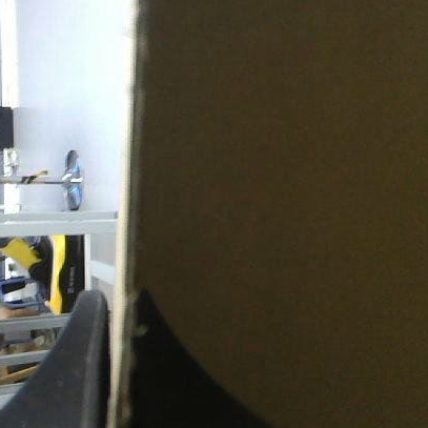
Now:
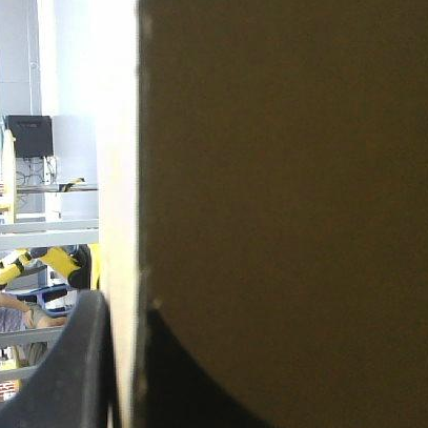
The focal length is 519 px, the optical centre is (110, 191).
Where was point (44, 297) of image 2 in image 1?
[3, 288]
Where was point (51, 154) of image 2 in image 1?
[11, 145]
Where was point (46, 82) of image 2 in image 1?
[8, 72]
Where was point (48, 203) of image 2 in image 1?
[8, 195]
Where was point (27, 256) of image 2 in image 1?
out of view
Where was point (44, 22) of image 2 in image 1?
[8, 10]
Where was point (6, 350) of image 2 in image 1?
out of view
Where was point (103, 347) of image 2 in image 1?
on the gripper
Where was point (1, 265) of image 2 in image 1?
out of view
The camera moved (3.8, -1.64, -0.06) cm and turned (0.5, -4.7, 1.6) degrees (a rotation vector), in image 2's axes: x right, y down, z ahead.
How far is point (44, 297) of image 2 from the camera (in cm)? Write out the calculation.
In image 1: (3, 288)
Lens distortion: small
Corrected for the turn = (3, 288) rotated by (-0.5, 4.7, -1.6) degrees = (49, 294)
Shift in x = 49 − 44 = 5 px, too small to triangulate
Estimated depth ≈ 365.0 cm
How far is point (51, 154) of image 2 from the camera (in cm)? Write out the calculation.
In image 1: (11, 145)
Lens distortion: small
Corrected for the turn = (11, 145) rotated by (-0.5, 4.7, -1.6) degrees = (53, 152)
Shift in x = 53 − 51 = 2 px, too small to triangulate
Estimated depth ≈ 578.9 cm
